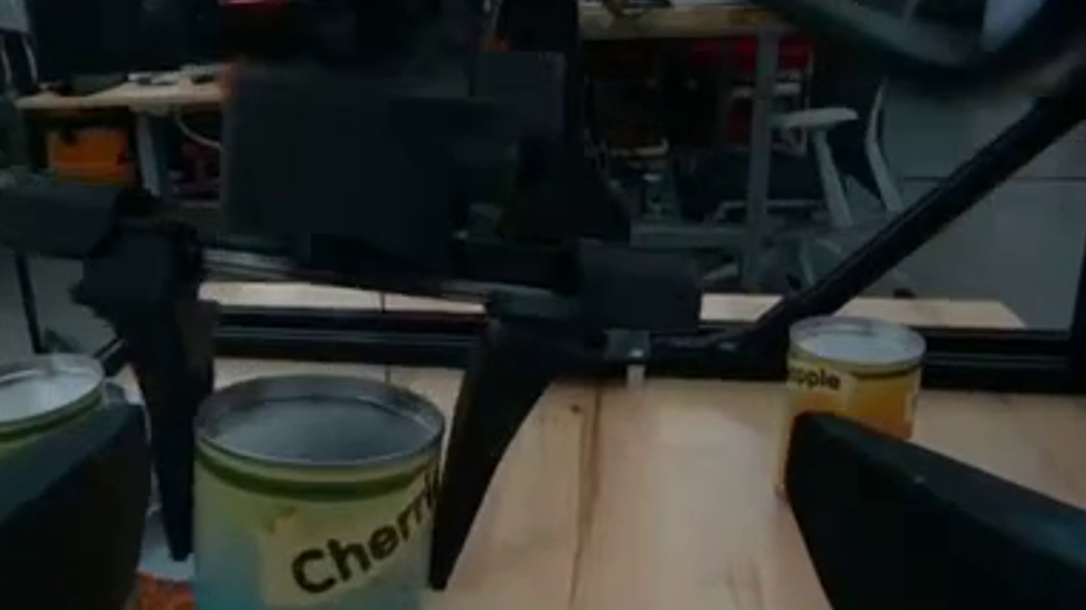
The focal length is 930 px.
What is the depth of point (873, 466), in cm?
9.2
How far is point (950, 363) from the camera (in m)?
0.655
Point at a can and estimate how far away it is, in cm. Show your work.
Location: (317, 474)
Edge pixels: (197, 584), (422, 593)
Size in pixels = √((422 - 197)² + (593 - 584)²) = 225 px
Real size ≈ 5.8 cm
Depth = focal length × real size / size in pixels = 930 × 5.8 / 225 = 24.0 cm
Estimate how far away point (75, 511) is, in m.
0.085
